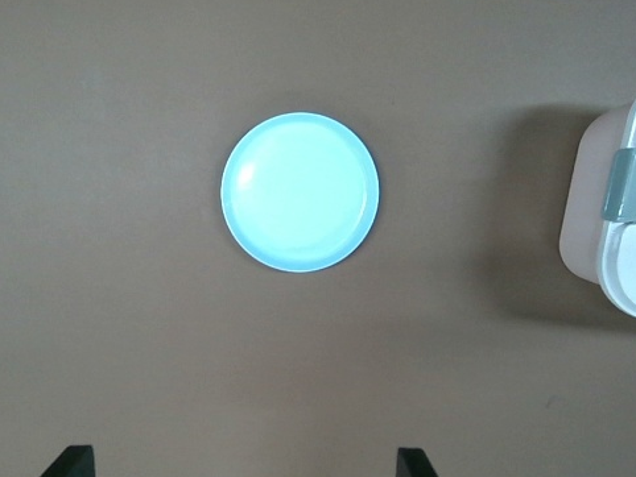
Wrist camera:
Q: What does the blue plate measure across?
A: roughly 0.184 metres
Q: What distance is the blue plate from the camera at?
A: roughly 0.610 metres
